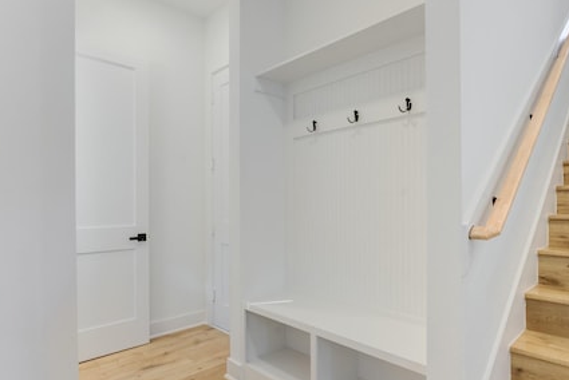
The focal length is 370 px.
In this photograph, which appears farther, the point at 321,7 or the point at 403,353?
the point at 321,7

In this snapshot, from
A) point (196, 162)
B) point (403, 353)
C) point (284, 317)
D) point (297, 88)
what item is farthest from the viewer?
point (196, 162)

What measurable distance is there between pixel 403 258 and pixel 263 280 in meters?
1.05

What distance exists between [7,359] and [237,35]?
215 cm

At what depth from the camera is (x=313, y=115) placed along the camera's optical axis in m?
2.61

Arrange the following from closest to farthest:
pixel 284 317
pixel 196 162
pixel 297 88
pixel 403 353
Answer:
pixel 403 353 < pixel 284 317 < pixel 297 88 < pixel 196 162

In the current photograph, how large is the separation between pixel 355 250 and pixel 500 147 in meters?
1.08

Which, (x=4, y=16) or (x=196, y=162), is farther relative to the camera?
(x=196, y=162)

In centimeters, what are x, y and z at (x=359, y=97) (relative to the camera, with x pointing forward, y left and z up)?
(231, -48, 57)

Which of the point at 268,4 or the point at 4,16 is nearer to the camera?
the point at 4,16

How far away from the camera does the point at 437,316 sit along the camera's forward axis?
1.30 metres

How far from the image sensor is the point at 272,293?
267cm

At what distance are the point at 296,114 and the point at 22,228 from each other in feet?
5.62

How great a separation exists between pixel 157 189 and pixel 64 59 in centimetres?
173

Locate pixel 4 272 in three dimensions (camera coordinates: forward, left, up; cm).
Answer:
(167, 111, -34)

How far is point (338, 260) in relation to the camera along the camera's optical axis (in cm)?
240

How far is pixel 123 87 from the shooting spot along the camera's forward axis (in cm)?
329

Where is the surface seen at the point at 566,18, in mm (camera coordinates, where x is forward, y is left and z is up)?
(2493, -2035, 1241)

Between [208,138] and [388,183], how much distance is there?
2.20 m

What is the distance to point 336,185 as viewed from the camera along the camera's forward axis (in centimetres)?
243

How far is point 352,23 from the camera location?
7.80ft

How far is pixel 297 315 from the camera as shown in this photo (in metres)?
2.18

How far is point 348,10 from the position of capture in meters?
2.40
